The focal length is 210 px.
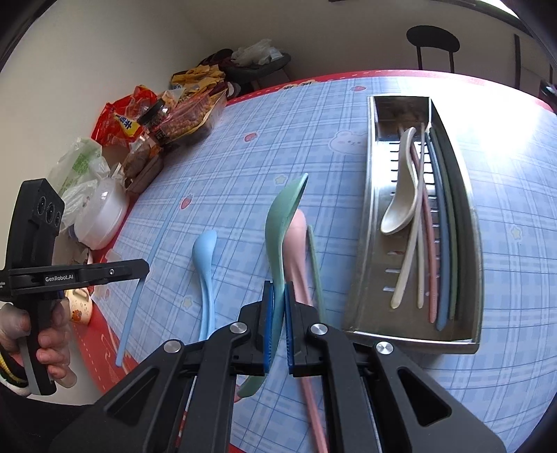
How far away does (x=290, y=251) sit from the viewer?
19.1 centimetres

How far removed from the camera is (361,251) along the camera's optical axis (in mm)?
138

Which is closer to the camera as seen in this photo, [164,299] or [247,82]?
[164,299]

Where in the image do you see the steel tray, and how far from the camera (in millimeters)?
(371,216), 149 millimeters

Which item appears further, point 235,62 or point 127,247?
point 235,62

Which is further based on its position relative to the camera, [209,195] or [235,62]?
[235,62]

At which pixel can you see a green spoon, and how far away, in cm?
(284, 216), 12.1 cm

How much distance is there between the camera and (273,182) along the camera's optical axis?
27.0cm

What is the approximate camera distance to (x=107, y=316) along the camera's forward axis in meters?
0.298

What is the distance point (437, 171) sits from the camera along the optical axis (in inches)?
6.85

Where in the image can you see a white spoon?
(400, 206)

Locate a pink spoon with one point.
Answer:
(296, 244)

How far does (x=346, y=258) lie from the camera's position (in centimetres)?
18.2

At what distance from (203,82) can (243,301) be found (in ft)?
3.021

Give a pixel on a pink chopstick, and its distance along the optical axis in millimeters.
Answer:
(313,401), 127 millimeters

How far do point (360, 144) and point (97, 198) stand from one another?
22.77 inches

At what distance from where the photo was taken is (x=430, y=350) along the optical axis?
87 millimetres

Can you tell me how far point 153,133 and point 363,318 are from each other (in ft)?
1.792

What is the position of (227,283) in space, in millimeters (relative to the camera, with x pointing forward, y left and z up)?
(222, 53, -56)

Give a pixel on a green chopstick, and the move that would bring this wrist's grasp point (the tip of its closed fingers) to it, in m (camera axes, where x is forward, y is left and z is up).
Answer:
(315, 272), offset (0.053, -0.032, 0.001)

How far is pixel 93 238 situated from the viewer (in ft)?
1.284

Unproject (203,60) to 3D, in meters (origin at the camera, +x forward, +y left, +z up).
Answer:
(0.827, 0.394, 0.917)

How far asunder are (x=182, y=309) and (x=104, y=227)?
363mm
